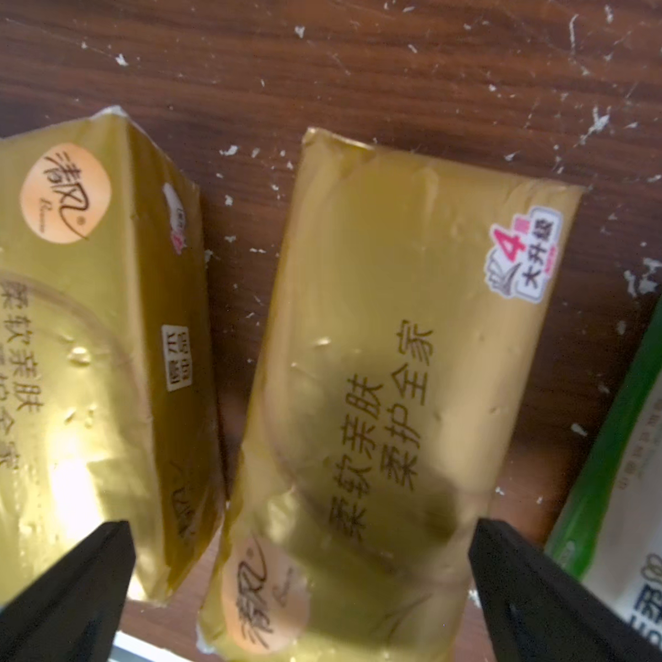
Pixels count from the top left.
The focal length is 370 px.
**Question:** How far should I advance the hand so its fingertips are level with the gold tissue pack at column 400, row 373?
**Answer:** 28 millimeters

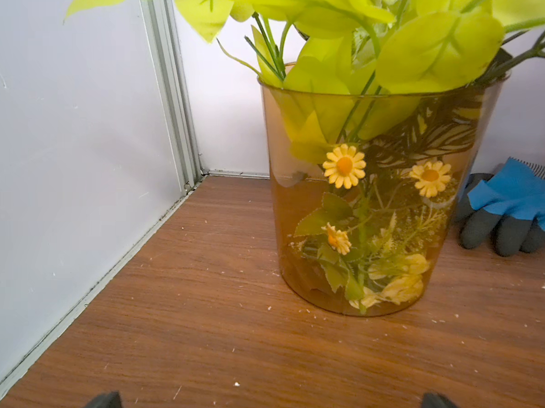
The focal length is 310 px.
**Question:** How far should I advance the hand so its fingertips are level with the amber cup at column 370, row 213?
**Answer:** 126 millimeters

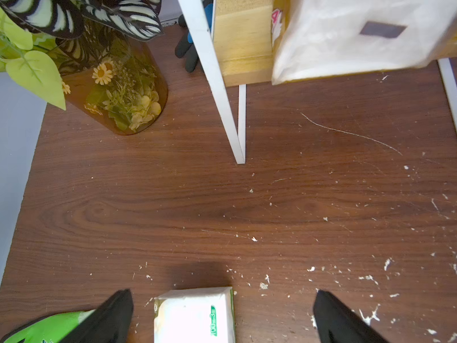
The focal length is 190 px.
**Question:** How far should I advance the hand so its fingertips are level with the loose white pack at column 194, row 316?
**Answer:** 63 millimeters

